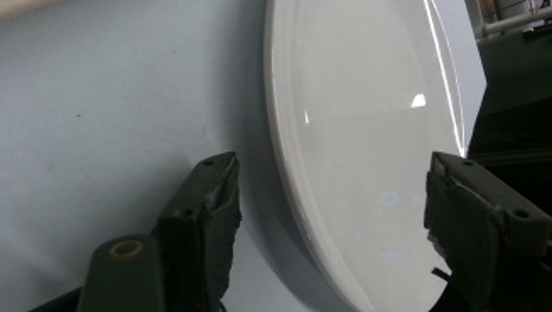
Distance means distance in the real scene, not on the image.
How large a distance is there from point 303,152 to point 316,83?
1.28 inches

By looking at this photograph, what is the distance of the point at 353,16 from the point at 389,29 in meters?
0.040

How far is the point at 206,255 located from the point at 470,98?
0.353m

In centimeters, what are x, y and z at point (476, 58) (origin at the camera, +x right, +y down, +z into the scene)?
(22.2, -10.8, 38.9)

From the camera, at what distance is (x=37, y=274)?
3.15 inches

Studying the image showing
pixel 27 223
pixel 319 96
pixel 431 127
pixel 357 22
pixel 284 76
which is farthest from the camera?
pixel 431 127

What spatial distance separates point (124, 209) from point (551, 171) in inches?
50.61

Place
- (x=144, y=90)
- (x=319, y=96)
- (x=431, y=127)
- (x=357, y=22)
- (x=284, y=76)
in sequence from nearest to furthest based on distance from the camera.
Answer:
(x=144, y=90) < (x=284, y=76) < (x=319, y=96) < (x=357, y=22) < (x=431, y=127)

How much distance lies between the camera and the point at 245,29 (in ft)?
0.427

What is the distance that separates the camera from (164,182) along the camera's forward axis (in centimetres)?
10.3

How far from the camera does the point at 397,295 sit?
0.607ft

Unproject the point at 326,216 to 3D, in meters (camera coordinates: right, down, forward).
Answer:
(0.022, 0.026, 0.153)

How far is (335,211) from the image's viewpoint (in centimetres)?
15.9

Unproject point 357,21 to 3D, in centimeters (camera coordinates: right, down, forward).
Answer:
(4.2, -7.0, 18.8)

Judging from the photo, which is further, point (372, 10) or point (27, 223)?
point (372, 10)

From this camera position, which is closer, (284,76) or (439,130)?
(284,76)

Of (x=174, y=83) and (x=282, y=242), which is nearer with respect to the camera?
(x=174, y=83)

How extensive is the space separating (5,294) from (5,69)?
4.5cm

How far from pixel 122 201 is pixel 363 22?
6.09 inches

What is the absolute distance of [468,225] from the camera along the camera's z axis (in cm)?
7.8

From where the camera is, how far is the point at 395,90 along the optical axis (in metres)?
0.216

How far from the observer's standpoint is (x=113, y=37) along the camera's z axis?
0.096 meters

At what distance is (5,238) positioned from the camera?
76 millimetres
